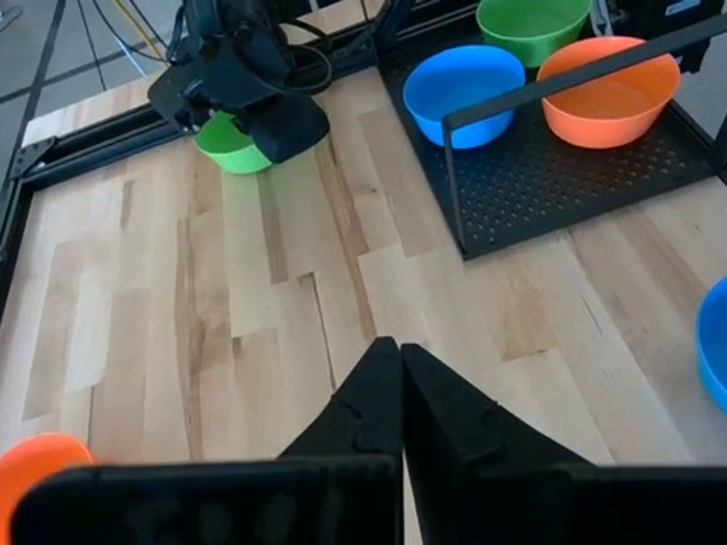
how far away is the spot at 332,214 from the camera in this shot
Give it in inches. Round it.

about 20 in

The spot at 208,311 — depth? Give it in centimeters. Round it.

about 48 cm

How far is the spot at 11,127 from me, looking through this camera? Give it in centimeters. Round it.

about 265 cm

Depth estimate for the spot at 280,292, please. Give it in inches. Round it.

about 18 in

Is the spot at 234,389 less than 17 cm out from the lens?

no

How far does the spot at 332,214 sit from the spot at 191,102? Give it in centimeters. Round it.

about 17 cm

